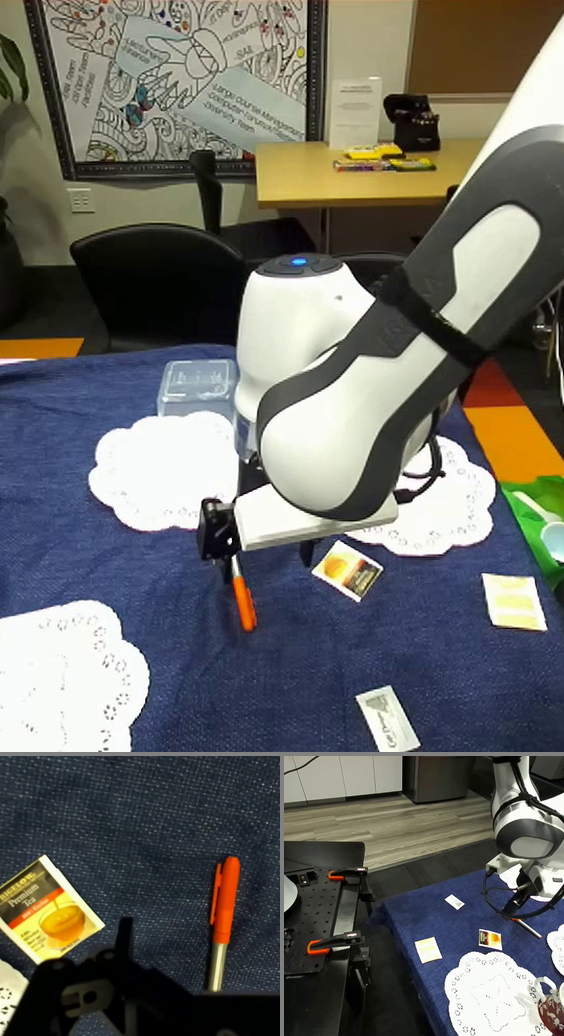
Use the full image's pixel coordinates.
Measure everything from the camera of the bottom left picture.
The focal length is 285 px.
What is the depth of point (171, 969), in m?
0.221
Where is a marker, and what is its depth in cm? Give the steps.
Position in the image: (226, 901)
Edges: (209, 922), (231, 925)
Size in pixels = √((231 - 209)² + (925 - 922)²) = 22 px
Physical size ≈ 1.6 cm
Distance = focal length · physical size / size in pixels = 285 · 1.6 / 22 = 20.7 cm
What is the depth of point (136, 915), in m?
0.204
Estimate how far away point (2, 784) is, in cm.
16.8
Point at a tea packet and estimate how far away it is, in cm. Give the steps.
Position in the image: (42, 911)
Edges: (11, 878), (70, 949)
Size in pixels = √((70 - 11)² + (949 - 878)²) = 92 px
Physical size ≈ 6.2 cm
Distance = focal length · physical size / size in pixels = 285 · 6.2 / 92 = 19.2 cm
